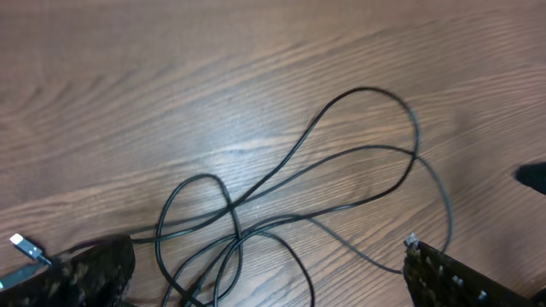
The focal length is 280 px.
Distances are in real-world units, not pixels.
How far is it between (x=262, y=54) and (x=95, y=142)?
237 mm

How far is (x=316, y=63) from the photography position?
408 mm

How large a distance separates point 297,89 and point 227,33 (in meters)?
0.12

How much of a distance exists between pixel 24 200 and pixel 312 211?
326 millimetres

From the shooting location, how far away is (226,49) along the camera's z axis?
0.37 meters

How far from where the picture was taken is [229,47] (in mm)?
375

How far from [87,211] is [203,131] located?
0.15 meters

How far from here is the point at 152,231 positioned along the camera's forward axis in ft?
1.04

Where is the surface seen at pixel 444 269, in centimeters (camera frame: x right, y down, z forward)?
(4.8, 3.2, 7.7)

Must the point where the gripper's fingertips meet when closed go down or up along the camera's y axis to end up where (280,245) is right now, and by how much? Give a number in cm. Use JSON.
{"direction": "down", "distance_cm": 8.2}

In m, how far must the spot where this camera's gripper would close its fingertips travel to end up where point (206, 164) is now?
0.26

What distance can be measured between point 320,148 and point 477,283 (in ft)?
1.06

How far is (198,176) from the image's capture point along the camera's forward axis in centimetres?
33.9

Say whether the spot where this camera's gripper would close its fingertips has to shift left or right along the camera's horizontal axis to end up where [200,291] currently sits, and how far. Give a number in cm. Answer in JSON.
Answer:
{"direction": "left", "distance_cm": 8.5}

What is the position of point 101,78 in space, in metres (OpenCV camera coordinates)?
(-0.206, -0.089, 0.326)

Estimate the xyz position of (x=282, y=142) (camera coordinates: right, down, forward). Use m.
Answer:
(0.012, -0.015, 0.375)

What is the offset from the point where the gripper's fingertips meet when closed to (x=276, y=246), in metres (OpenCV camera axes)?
(0.004, 0.084, 0.256)

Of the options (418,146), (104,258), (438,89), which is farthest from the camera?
(438,89)

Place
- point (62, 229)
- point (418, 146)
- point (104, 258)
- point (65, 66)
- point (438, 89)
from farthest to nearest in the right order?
point (438, 89)
point (418, 146)
point (65, 66)
point (62, 229)
point (104, 258)

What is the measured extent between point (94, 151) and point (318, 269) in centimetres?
30.9

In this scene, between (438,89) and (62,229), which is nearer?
(62,229)

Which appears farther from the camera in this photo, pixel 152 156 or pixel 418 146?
pixel 418 146

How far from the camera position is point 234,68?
0.37 m

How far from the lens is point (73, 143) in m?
0.31

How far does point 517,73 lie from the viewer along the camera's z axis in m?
0.52

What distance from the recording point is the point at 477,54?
501mm
